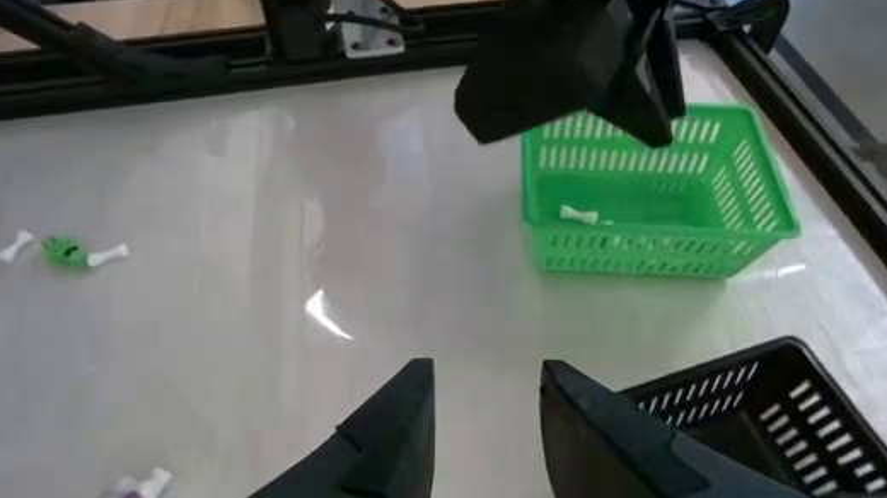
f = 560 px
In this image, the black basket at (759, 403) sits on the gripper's right.
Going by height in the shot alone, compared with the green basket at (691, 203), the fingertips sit lower.
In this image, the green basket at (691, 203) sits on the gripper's right.
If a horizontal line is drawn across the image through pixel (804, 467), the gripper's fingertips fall above it.
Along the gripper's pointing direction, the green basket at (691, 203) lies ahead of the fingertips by 0.288 m.
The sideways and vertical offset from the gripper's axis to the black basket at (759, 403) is 0.149 m right and 0.094 m down.
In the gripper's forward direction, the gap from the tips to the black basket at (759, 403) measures 0.148 m.
